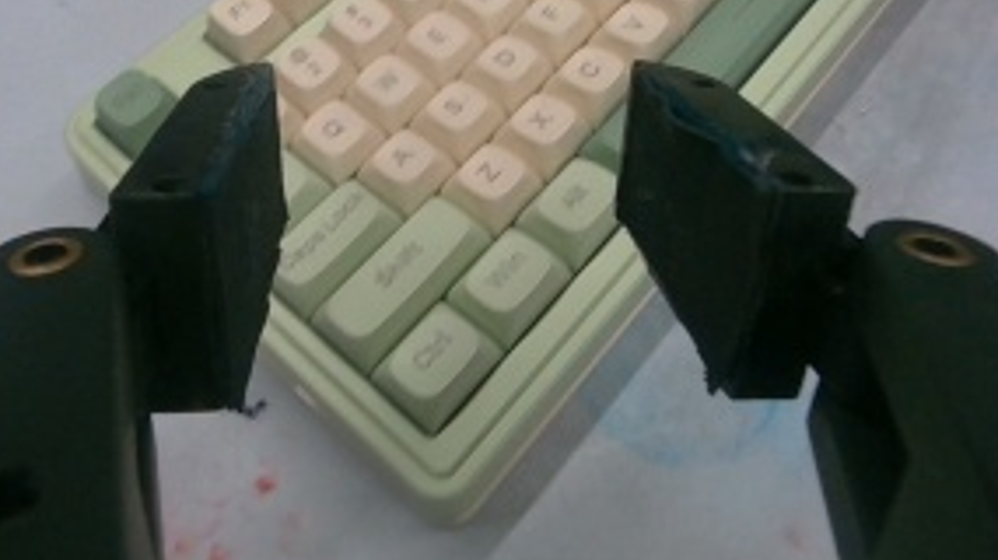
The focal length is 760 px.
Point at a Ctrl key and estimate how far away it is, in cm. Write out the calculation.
Position in the image: (435, 369)
Endpoints: (399, 408), (475, 325)
Size in pixels = √((475 − 399)² + (408 − 325)²) = 113 px
Real size ≈ 2.2 cm
Distance = focal length × real size ÷ size in pixels = 760 × 2.2 ÷ 113 = 14.8 cm
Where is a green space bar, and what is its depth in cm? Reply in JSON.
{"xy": [761, 5], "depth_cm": 19.0}
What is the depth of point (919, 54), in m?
0.208
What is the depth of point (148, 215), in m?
0.078
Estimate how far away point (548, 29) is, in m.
0.194
